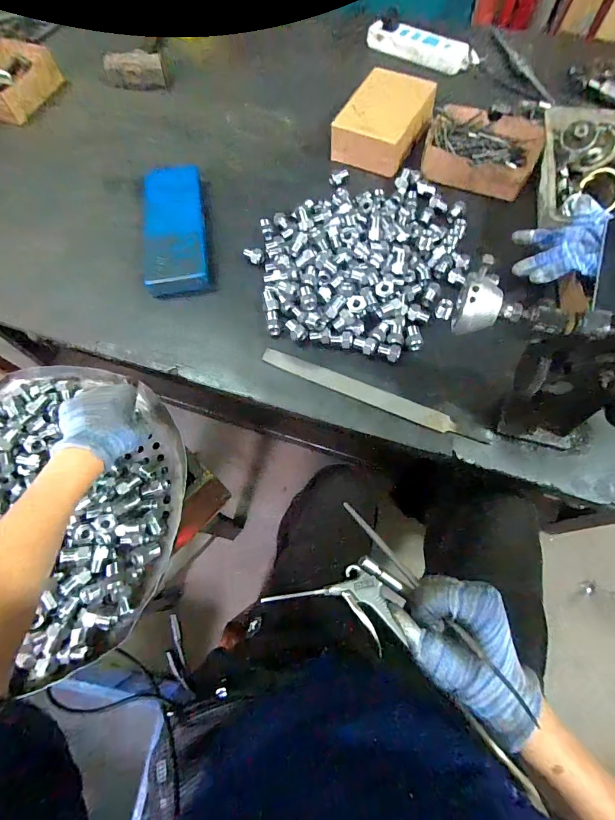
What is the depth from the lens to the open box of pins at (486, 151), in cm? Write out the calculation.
Edges: (426, 136), (536, 164)
True span across the line of sight ≈ 18.6 cm
Apparent span = √((536 - 426)² + (164 - 136)²) = 114 px
Focal length ≈ 380 px
Depth = focal length × true span / apparent span = 380 × 18.6 / 114 = 62.0 cm
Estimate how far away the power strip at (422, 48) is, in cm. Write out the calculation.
Edges: (367, 29), (478, 63)
True span across the line of sight ≈ 23.3 cm
Apparent span = √((478 - 367)² + (63 - 29)²) = 116 px
Depth = focal length × true span / apparent span = 380 × 23.3 / 116 = 76.3 cm
